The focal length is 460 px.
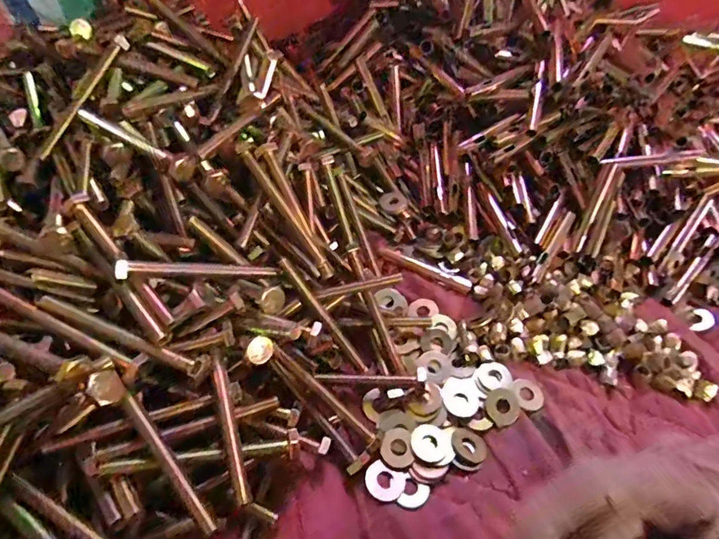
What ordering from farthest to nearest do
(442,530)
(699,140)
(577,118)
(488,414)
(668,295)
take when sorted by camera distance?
(699,140), (577,118), (668,295), (488,414), (442,530)

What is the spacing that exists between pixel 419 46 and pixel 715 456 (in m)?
0.401

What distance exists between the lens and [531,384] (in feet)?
1.104

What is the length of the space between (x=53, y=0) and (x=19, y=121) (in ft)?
0.494

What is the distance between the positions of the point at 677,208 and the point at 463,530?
33.2 centimetres

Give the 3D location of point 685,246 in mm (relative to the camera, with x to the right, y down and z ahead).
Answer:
(291, -20, 409)

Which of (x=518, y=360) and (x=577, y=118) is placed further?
(x=577, y=118)

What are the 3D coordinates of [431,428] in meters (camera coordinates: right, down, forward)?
(0.048, 0.106, 0.305)

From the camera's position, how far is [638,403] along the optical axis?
33.2 centimetres

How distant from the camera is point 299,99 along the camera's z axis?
40.5 centimetres

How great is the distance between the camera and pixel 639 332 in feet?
1.177

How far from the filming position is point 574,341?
35.0 centimetres

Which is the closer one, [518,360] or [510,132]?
[518,360]

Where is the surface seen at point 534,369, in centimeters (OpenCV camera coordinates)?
(13.3, 7.6, 34.7)

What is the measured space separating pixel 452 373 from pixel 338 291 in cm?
10.3

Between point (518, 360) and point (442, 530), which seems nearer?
point (442, 530)

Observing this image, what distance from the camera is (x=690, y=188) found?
0.408 meters

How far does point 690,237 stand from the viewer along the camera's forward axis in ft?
1.352

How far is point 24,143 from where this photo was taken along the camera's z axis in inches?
14.09

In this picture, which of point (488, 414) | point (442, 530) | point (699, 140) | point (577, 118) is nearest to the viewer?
point (442, 530)

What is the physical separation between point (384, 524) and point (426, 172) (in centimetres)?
30.1

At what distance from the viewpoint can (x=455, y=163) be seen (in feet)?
1.437

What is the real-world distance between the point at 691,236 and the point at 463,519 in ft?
1.072
